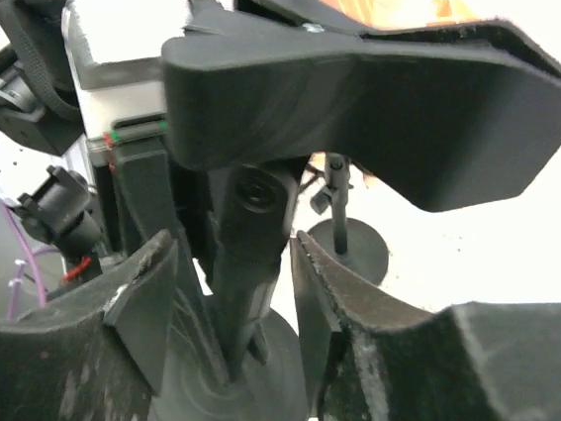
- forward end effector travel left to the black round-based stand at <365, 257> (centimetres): 15.5
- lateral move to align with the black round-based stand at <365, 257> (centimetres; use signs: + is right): +14.1
